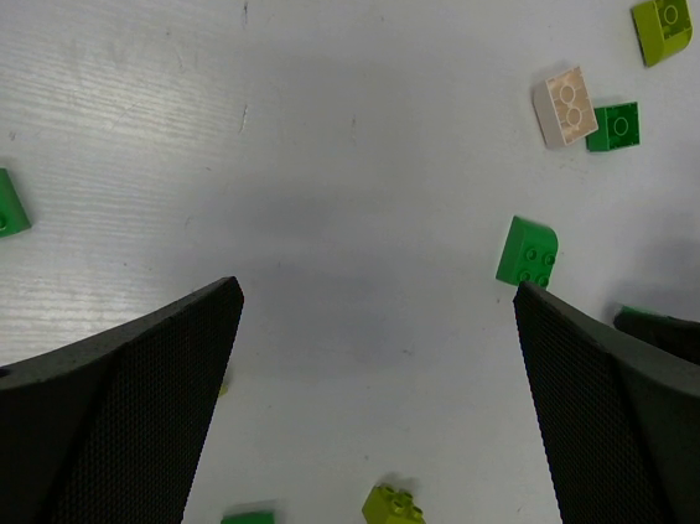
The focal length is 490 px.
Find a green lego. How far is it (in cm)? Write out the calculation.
Pixel: (662, 19)
Edges: (638, 34), (690, 20)
Size in the image = √((690 - 638)² + (34 - 20)²) = 54 px
Physical size ≈ 3.9 cm
Distance from the camera = focal length · physical size / size in the image = 490 · 3.9 / 54 = 35.4 cm
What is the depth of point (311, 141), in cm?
28.7
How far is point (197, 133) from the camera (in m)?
0.26
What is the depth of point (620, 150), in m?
0.38
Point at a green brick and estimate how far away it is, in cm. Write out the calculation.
Pixel: (617, 122)
Edges: (609, 106), (616, 149)
Size in the image = √((616 - 609)² + (149 - 106)²) = 44 px
Physical size ≈ 3.2 cm
Distance from the camera = focal length · physical size / size in the image = 490 · 3.2 / 44 = 35.6 cm
